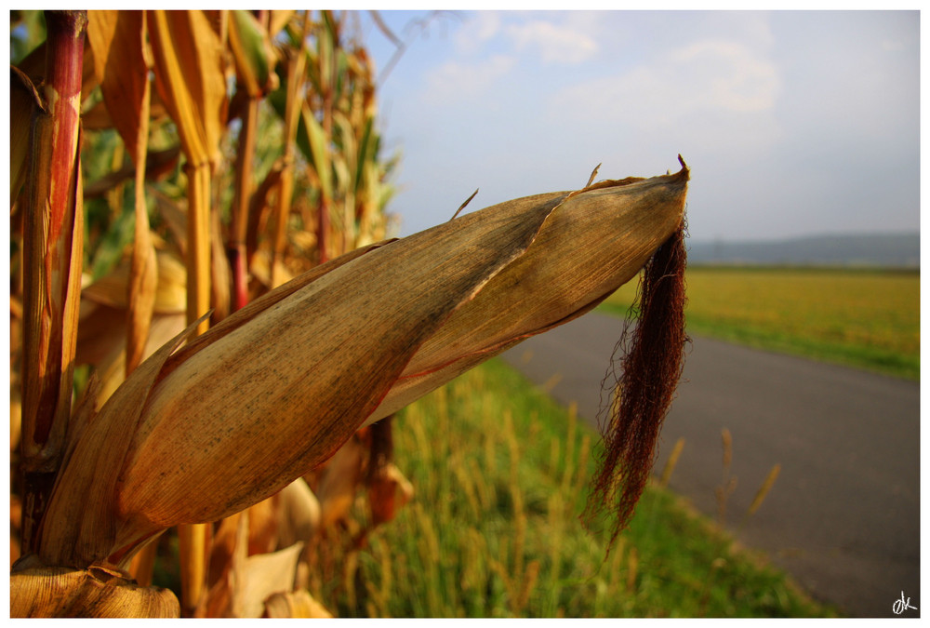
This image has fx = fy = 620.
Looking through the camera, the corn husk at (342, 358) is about 20cm away.
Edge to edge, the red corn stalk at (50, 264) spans 2cm.
